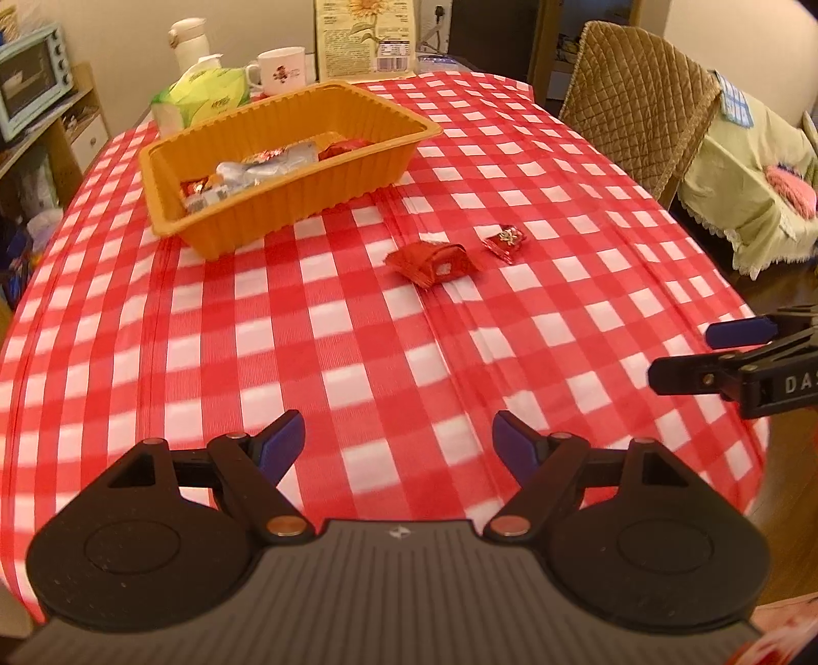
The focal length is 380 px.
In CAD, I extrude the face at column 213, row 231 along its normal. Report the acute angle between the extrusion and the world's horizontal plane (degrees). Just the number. 16
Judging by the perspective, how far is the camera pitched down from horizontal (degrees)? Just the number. 54
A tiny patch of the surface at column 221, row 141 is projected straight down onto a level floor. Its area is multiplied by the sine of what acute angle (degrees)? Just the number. 15
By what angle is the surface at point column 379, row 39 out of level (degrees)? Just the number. 69
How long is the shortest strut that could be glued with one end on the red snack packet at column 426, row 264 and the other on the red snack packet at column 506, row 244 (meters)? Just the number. 0.033
